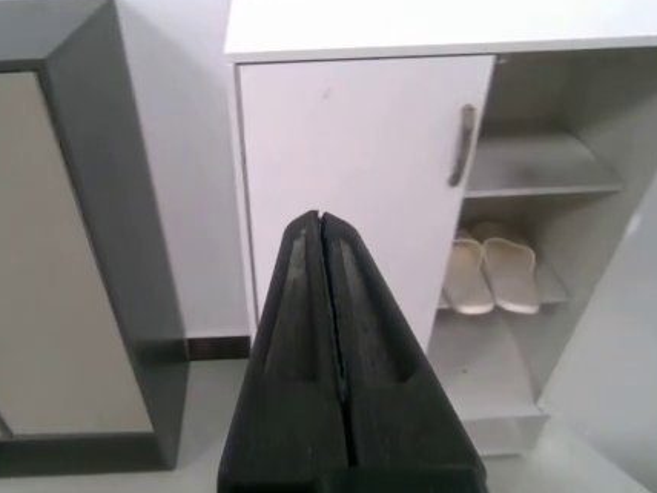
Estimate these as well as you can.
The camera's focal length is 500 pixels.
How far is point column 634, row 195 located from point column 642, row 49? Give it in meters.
around 0.161 m

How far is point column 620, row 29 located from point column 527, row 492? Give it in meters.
around 0.747 m

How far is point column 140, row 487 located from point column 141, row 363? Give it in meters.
around 0.321 m

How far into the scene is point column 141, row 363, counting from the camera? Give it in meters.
around 0.695 m

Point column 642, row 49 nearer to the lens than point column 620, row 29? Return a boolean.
false

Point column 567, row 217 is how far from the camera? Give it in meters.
around 0.769 m

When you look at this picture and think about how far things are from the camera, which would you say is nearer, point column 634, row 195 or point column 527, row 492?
point column 634, row 195

